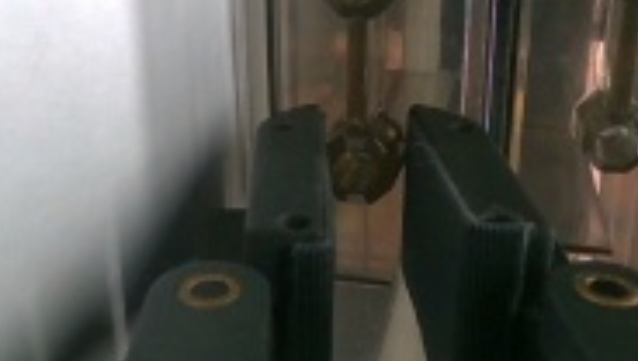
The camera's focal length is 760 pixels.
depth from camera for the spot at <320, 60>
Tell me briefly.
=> Close to 97 mm.
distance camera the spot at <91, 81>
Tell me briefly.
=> Estimated at 71 mm.
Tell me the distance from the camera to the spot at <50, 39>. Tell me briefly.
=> The spot at <50, 39> sits about 63 mm away.
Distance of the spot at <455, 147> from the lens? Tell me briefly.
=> It's 86 mm away.
